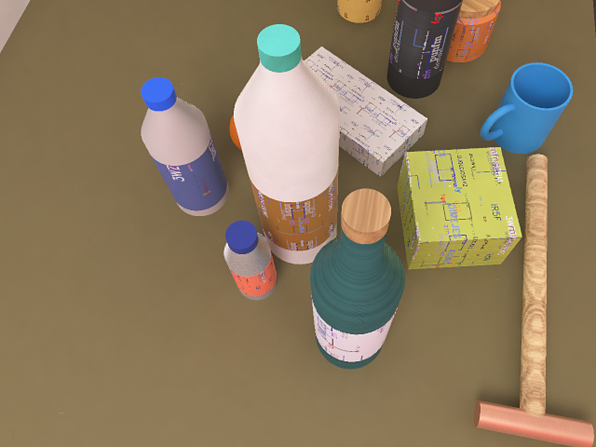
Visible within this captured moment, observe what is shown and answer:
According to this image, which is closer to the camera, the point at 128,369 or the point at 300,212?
the point at 300,212

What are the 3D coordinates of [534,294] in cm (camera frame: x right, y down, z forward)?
(25.9, 7.8, 57.1)

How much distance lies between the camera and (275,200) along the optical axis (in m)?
0.494

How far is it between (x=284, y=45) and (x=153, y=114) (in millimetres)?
201

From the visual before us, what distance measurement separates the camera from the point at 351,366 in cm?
55.9

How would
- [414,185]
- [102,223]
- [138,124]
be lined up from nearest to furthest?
1. [414,185]
2. [102,223]
3. [138,124]

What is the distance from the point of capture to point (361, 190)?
32.5 centimetres

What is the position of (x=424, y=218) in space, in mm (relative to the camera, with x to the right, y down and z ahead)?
(134, -5, 559)

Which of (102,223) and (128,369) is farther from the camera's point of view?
(102,223)

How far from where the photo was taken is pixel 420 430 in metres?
0.541

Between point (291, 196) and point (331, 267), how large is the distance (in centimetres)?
11.3

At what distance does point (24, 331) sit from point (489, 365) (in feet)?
1.697

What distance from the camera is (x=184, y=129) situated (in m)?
0.533

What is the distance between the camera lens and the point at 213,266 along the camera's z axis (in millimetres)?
634

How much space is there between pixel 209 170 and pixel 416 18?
0.296 metres

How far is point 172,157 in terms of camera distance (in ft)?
1.793

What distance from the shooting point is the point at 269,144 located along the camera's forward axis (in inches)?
16.43
